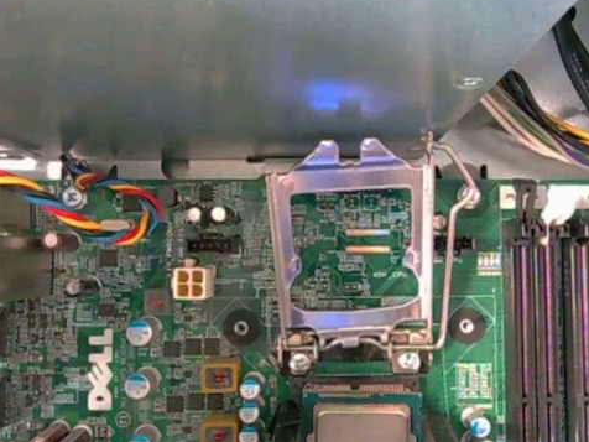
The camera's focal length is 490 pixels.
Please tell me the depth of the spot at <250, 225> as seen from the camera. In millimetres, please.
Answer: 167 mm
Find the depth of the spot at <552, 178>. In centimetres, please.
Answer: 17.1 cm
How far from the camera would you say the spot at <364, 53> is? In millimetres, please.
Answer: 86 mm
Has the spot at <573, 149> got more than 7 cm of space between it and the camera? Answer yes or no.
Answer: yes
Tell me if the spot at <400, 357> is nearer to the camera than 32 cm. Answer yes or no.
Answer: yes
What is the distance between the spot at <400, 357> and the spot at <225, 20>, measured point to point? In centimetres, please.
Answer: 12.0 cm
